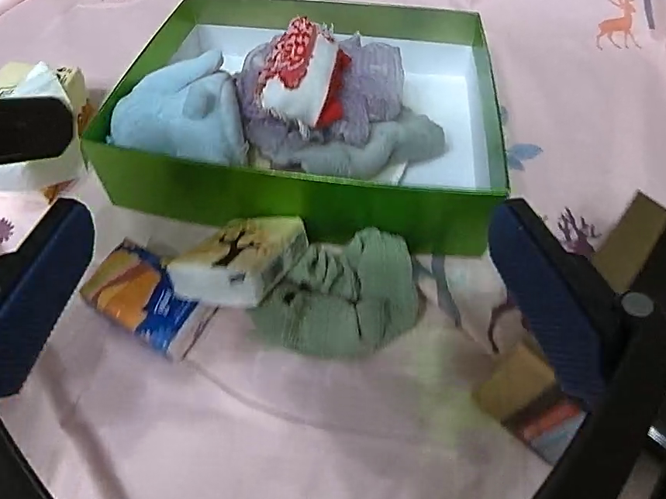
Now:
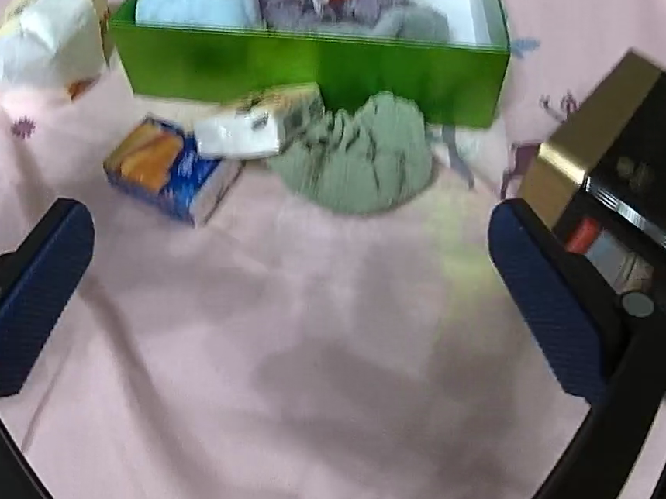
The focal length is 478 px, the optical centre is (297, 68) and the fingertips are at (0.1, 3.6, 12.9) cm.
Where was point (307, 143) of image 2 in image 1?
[287, 292]
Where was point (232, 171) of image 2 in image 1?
[211, 310]
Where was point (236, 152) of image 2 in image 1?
[214, 300]
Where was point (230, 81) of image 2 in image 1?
[211, 204]
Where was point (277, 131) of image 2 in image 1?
[255, 287]
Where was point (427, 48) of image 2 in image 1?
[418, 190]
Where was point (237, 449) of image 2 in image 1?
out of view
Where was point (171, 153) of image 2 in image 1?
[148, 289]
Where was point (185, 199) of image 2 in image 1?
[162, 341]
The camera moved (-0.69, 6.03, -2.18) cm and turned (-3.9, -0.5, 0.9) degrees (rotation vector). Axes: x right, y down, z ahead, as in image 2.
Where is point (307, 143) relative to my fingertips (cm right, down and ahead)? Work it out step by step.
Match in image 1: (287, 292)
Lens distortion: too large to triangulate
Estimated depth ≈ 26.5 cm
Right of the camera = (x - centre x) * depth / focal length = (307 - 297) * 26.5 / 478 = 0.6 cm
Down from the camera = (y - centre y) * depth / focal length = (143 - 68) * 26.5 / 478 = 4.2 cm
From the fingertips = (right, down, depth) - fingertips = (0.6, 4.2, 26.5) - (0.1, 3.6, 12.9) = (0.5, 0.6, 13.6) cm
Is that point where the fingertips would close? no
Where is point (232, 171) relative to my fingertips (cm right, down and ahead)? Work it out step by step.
Match in image 1: (211, 310)
Lens distortion: too large to triangulate
Estimated depth ≈ 28.3 cm
Right of the camera ≈ -3.9 cm
Down from the camera ≈ 6.3 cm
From the fingertips = (right, down, depth) - fingertips = (-3.9, 6.3, 28.3) - (0.1, 3.6, 12.9) = (-4.0, 2.7, 15.4) cm
Is that point where the fingertips would close? no
